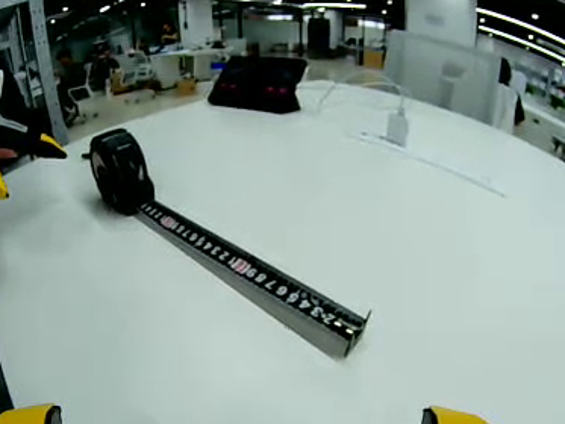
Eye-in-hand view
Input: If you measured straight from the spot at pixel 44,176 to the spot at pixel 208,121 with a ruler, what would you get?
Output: 323 millimetres.
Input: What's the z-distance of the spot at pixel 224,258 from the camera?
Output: 247 millimetres.
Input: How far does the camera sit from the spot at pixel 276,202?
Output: 318 millimetres.
